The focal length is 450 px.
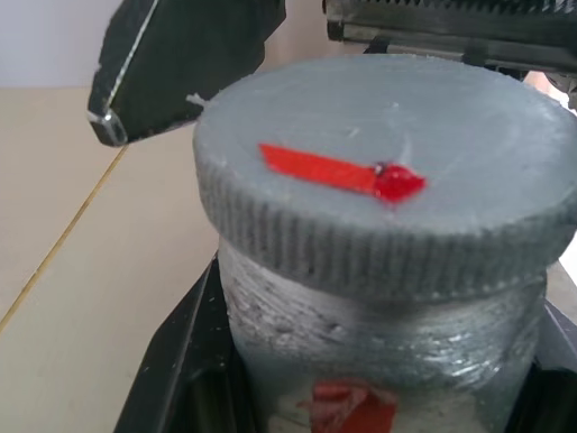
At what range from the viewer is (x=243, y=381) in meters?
0.064

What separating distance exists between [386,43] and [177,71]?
56 mm

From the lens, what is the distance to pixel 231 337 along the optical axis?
0.064 metres

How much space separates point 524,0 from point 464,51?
0.049ft

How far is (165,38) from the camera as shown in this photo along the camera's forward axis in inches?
2.51

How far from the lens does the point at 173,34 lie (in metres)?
0.065

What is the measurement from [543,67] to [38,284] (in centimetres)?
33.6

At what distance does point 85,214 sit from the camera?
0.383m

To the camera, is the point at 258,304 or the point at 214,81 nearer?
the point at 258,304

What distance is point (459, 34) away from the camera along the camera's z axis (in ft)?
0.310

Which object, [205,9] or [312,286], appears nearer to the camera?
[312,286]

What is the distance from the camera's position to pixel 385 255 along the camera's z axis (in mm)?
48

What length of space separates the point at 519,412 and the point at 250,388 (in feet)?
0.128

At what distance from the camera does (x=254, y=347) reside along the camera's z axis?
59 millimetres

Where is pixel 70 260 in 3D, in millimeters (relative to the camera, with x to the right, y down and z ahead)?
(-164, 34, 339)

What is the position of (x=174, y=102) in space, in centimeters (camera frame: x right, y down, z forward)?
(-1.7, -1.7, 6.7)

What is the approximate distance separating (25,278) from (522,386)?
346mm

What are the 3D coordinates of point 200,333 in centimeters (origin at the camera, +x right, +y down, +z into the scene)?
(-1.3, 1.7, 6.4)

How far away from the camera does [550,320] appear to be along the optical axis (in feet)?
0.211
